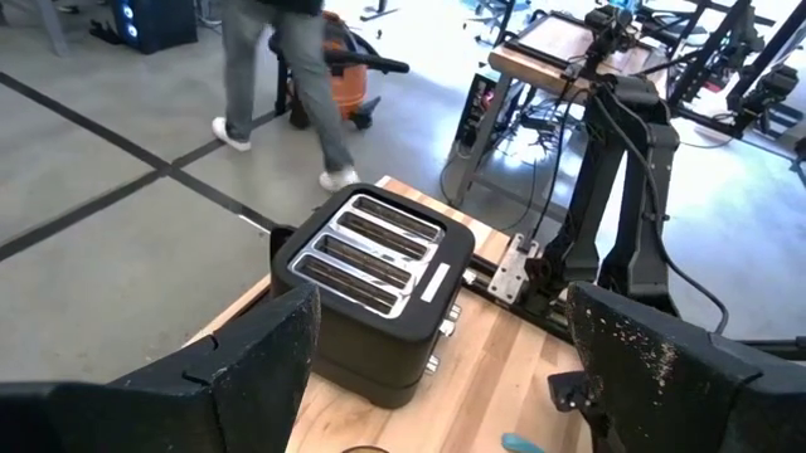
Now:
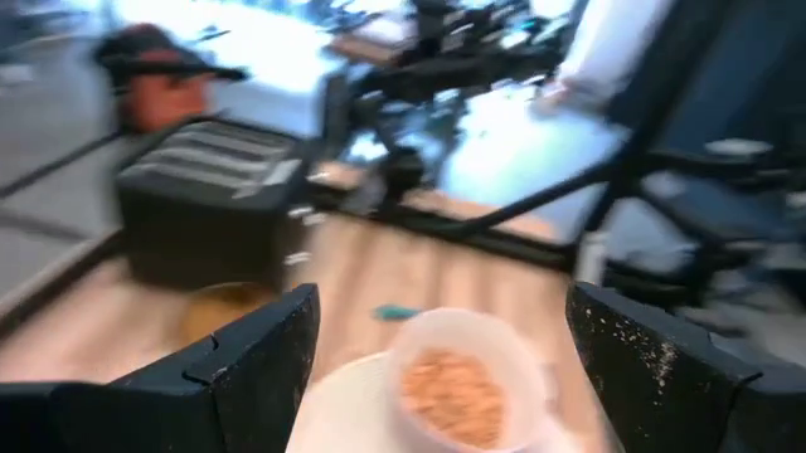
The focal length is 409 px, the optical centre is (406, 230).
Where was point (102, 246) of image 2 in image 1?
[256, 299]
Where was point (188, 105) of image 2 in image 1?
[347, 92]
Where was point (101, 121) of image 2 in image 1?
[268, 97]
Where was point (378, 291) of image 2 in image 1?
[505, 409]
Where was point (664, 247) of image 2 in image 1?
out of view
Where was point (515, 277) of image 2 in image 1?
hidden
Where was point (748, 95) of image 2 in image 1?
out of view
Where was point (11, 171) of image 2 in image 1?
[198, 137]
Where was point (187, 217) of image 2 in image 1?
[336, 324]
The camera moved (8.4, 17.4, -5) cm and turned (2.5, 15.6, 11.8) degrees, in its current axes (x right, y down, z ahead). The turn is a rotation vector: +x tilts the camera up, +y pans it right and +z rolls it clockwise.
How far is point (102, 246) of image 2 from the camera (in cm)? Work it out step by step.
In image 1: (256, 299)
Lens distortion: small
With the camera's turn undone = (256, 299) rotated by (-2.5, -15.6, -11.8) degrees = (134, 376)
Shift in y = 376 - 246 = 130 px
Pixels from centre = 376 - 230 = 146 px
Depth = (focal length × move down - pixels from centre × move ahead) / shift = (409 × 17.4 - 146 × (-5)) / 130 = (7116.6 - (-730)) / 130 = 7846.6 / 130 = 60.4 cm
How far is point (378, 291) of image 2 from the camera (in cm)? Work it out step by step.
In image 1: (505, 409)
Lens distortion: small
With the camera's turn undone = (505, 409) rotated by (-2.5, -15.6, -11.8) degrees = (429, 411)
Shift in y = 411 - 291 = 120 px
Pixels from centre = 411 - 230 = 181 px
Depth = (focal length × move down - pixels from centre × move ahead) / shift = (409 × 17.4 - 181 × (-5)) / 120 = (7116.6 - (-905)) / 120 = 8021.6 / 120 = 66.8 cm
